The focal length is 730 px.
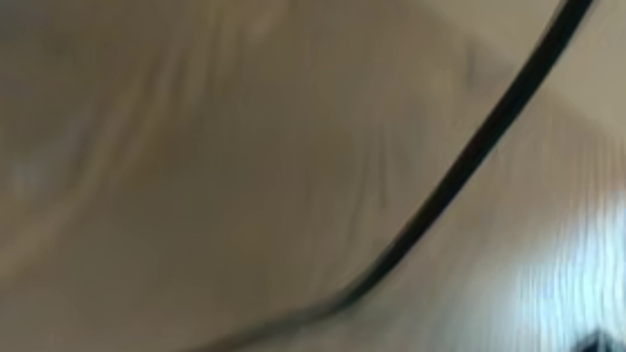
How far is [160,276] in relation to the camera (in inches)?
18.68

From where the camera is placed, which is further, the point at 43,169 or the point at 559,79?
the point at 559,79

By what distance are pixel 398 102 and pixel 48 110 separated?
345mm

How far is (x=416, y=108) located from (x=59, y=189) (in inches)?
14.91

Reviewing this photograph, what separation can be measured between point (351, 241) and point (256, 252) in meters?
0.086

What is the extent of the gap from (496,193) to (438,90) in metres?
0.138

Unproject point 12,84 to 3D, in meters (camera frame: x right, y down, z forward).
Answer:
(-0.211, -0.065, 0.518)

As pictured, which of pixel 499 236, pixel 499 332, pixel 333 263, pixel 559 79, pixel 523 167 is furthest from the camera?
pixel 559 79

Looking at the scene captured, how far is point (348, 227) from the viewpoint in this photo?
0.582 m

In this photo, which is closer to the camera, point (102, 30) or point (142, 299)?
point (142, 299)

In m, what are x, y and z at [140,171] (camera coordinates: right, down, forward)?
(-0.122, -0.003, 0.521)

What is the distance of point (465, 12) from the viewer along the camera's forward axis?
87.5 cm

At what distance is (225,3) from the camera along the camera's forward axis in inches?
27.46

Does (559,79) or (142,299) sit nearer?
(142,299)

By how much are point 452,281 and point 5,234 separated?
0.342 meters

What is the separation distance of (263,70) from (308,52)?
69 mm

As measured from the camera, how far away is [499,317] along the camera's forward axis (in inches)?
23.60

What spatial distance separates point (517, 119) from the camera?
0.818 m

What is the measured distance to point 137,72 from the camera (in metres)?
0.582

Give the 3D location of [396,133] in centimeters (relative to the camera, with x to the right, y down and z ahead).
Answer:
(8.0, -4.1, 69.3)

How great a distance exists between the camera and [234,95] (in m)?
0.618

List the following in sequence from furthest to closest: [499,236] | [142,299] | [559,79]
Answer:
1. [559,79]
2. [499,236]
3. [142,299]

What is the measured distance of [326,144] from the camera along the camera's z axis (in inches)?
24.99
